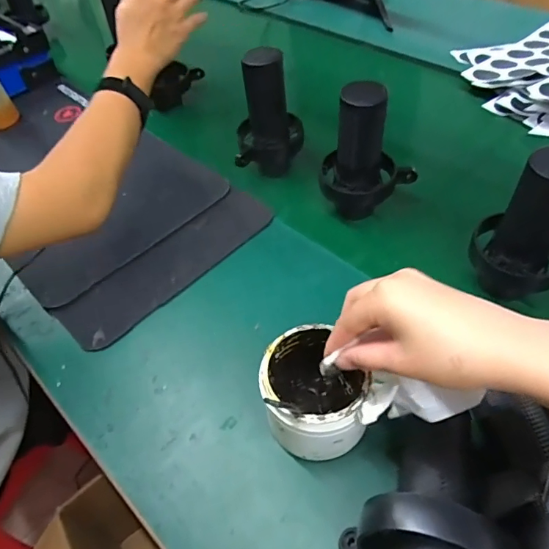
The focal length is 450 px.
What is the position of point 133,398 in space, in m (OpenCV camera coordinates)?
(-0.148, 0.130, 0.468)

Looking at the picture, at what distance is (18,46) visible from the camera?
824mm

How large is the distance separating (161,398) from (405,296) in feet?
0.99

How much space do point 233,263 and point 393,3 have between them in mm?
866

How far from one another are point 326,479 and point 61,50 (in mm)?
1187

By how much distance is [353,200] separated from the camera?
1.914 feet

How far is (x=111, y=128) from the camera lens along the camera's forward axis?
0.51 m

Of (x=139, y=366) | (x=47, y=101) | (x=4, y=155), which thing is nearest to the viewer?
(x=139, y=366)

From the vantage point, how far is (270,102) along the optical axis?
61.0cm

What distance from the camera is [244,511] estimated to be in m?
0.40

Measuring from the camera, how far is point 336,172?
1.915 ft

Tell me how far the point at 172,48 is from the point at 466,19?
75.7 centimetres

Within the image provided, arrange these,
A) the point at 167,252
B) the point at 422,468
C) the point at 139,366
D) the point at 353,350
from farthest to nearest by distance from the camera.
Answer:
the point at 167,252
the point at 139,366
the point at 422,468
the point at 353,350

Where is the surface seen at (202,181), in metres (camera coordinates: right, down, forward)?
(-0.108, -0.140, 0.673)

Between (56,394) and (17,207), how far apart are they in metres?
0.20

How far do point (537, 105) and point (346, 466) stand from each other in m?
0.65

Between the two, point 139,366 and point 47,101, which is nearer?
point 139,366

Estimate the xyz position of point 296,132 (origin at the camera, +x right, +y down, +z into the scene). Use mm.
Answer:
(32, -210, 662)

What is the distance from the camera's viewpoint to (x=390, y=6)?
106.3 cm

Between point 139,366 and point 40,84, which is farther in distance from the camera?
point 40,84

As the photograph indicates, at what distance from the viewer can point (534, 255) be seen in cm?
46.1

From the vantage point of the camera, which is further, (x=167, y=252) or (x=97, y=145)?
(x=167, y=252)

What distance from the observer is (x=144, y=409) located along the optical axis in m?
0.46
